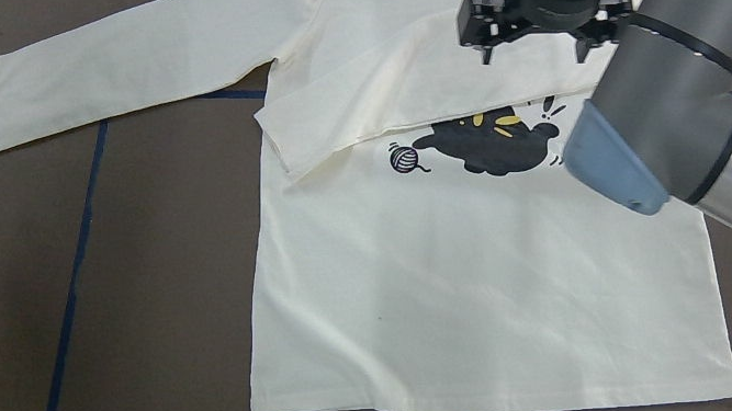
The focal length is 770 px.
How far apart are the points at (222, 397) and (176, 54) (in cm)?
40.6
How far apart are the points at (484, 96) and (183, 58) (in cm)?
35.8
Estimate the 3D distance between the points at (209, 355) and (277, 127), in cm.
26.2
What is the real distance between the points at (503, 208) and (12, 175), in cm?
54.9
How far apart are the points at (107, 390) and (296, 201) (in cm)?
26.8
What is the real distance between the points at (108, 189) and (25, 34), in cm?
24.1
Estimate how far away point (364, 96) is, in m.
0.873
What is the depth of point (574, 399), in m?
0.769
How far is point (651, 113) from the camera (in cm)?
46.5
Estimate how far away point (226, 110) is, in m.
0.890
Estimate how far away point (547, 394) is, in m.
0.773
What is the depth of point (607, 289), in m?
0.815
